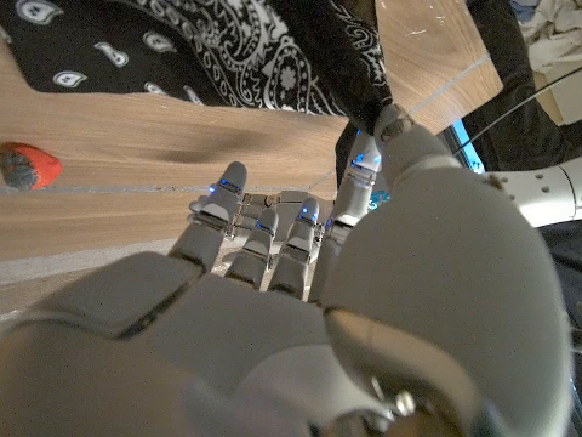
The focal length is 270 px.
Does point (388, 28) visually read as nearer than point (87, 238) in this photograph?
Yes

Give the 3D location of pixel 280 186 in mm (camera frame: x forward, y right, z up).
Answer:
(645, -21, 70)

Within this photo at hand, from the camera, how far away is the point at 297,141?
0.49 metres

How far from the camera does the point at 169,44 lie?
0.26 meters

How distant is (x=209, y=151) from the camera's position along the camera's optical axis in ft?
1.42

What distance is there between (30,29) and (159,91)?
9.2 cm

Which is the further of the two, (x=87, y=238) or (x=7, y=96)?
(x=87, y=238)

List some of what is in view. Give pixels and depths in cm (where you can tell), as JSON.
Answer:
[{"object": "strawberry", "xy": [28, 164], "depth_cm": 30.7}, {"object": "cloth", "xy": [203, 49]}]

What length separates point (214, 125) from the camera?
38.1cm

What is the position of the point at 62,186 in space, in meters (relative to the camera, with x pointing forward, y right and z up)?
(0.399, -0.307, 0.039)

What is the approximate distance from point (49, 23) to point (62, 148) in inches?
6.25

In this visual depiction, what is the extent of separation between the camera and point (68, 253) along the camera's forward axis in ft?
1.96

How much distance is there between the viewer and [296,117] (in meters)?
0.42

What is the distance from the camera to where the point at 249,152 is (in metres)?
0.47

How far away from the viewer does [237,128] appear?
402 mm

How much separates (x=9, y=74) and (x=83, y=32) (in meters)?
0.08

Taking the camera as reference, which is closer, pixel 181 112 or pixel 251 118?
pixel 181 112

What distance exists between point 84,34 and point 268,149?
0.28m
